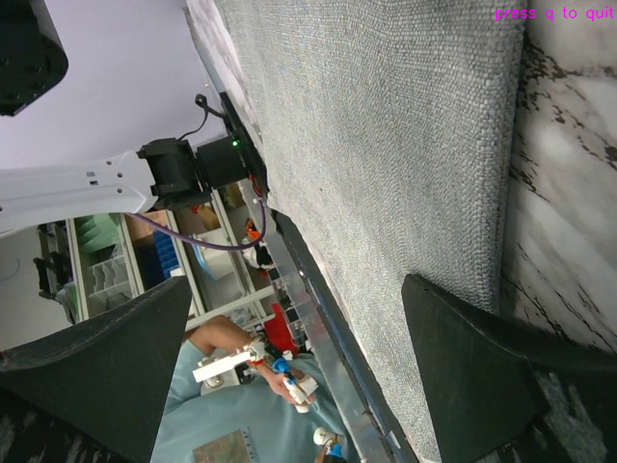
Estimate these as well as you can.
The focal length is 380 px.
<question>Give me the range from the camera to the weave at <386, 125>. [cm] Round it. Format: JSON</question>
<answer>{"value_cm": 12}</answer>
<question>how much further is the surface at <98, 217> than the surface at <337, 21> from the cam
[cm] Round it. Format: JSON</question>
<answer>{"value_cm": 242}</answer>
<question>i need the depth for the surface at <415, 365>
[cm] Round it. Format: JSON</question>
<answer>{"value_cm": 19}</answer>
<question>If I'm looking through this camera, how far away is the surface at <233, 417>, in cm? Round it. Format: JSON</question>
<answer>{"value_cm": 105}</answer>
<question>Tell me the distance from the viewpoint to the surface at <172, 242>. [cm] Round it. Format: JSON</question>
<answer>{"value_cm": 250}</answer>
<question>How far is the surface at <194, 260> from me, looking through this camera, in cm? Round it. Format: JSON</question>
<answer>{"value_cm": 245}</answer>
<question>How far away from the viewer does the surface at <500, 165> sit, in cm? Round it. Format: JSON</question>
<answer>{"value_cm": 8}</answer>
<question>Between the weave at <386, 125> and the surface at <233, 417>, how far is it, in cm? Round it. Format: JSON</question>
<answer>{"value_cm": 111}</answer>
